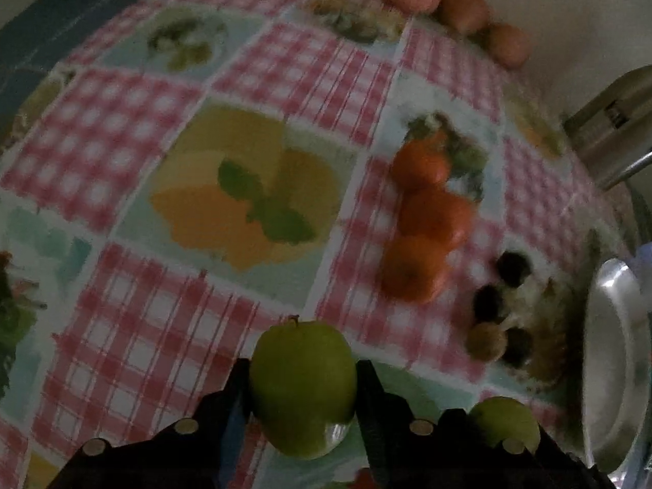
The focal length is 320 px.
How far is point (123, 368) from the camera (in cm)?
13.9
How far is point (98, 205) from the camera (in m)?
0.156
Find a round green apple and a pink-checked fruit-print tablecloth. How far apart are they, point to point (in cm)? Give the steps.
Round green apple: at (302, 384), depth ≈ 9.9 cm
Pink-checked fruit-print tablecloth: at (88, 282), depth ≈ 14.5 cm
Difference in the image plane ≈ 12.1 cm
Depth difference = 14.5 - 9.9 = 4.6 cm
Total distance = √(difference in the image plane² + depth difference²) = √(12.1² + 4.6²) = 12.9 cm
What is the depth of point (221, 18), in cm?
21.5
